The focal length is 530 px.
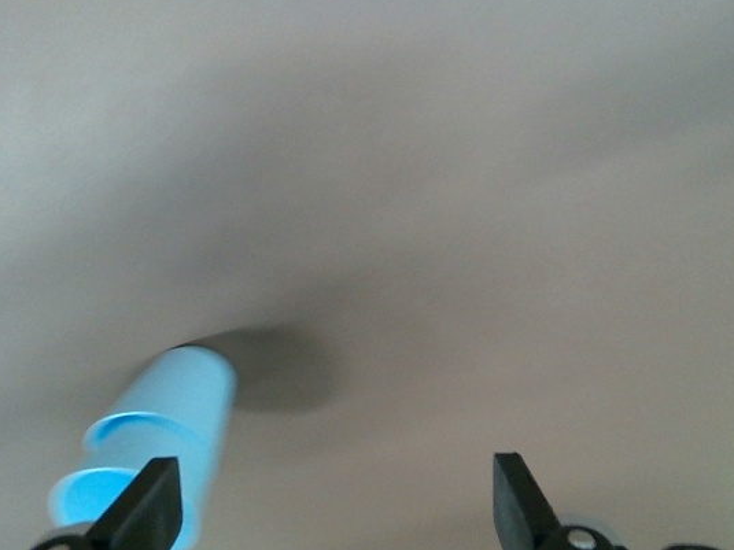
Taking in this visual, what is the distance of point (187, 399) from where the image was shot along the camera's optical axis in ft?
1.101

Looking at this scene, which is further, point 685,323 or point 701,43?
point 685,323

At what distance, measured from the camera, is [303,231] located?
348 millimetres

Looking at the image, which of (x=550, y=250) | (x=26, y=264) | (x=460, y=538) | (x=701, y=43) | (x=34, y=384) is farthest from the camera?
(x=460, y=538)

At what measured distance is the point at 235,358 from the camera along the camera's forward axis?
40.5 cm

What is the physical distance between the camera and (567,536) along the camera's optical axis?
0.347 feet

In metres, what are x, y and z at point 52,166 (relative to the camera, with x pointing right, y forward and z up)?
(-0.203, 0.342, 0.070)

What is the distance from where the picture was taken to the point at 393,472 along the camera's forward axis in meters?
0.448

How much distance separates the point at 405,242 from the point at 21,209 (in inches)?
10.24

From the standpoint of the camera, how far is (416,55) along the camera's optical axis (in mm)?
290

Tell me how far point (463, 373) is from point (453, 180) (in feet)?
0.488

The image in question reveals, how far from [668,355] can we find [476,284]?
0.481 ft

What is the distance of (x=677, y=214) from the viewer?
31.7cm

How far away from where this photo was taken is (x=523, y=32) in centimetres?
27.8

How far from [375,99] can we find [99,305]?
0.252m

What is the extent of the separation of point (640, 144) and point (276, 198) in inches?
8.64

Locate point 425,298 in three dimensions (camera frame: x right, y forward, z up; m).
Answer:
(0.040, 0.363, -0.016)

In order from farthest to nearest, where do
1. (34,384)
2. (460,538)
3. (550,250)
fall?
(460,538), (34,384), (550,250)

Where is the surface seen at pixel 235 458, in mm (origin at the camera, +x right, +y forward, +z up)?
(-113, 457, -158)

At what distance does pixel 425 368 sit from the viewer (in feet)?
1.285

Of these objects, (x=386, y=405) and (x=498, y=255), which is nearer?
(x=498, y=255)

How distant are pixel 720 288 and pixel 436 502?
0.923 feet

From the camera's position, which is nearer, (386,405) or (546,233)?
(546,233)
